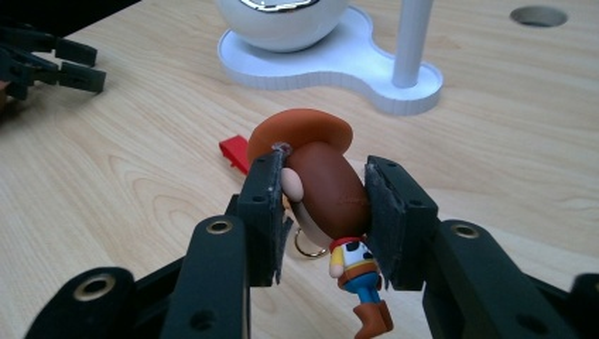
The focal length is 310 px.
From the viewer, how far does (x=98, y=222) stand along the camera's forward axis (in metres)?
0.218

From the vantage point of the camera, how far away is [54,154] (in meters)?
0.277

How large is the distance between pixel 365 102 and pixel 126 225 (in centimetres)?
20.7

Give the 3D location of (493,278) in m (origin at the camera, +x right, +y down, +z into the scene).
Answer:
(0.035, 0.020, 0.055)

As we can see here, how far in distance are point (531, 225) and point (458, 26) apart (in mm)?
239

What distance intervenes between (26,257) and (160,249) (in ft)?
0.317

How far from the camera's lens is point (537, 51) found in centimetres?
27.5

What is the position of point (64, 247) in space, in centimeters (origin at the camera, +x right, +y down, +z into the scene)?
(-16.0, 5.4, 20.8)

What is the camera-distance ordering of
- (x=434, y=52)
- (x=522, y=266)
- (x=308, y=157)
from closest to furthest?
(x=308, y=157)
(x=522, y=266)
(x=434, y=52)

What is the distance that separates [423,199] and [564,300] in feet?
0.105

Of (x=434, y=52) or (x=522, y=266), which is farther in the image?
(x=434, y=52)

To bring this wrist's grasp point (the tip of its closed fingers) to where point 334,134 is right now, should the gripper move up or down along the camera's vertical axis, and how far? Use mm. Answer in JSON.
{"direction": "up", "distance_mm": 20}

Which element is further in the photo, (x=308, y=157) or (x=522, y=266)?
(x=522, y=266)

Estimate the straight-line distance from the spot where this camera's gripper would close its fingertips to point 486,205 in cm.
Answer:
12.7

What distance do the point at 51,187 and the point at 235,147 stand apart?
16.0 centimetres

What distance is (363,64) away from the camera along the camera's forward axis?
0.907 feet

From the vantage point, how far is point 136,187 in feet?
0.773

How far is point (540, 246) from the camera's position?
164 mm

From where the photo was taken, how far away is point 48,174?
0.260 m

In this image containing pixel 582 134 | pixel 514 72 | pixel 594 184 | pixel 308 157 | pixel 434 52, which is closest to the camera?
pixel 308 157

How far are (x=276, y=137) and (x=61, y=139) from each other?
0.929 ft

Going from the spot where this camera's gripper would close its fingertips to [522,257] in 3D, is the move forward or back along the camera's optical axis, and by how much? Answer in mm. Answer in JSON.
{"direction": "forward", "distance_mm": 49}

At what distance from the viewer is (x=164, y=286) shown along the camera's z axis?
0.218 ft

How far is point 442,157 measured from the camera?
212 mm

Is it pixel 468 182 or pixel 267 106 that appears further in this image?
pixel 267 106

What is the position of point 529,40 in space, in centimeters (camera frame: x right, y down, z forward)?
(21.8, -12.2, 28.9)

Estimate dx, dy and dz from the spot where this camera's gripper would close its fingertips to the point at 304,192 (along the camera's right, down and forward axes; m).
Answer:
(-0.007, 0.001, -0.014)
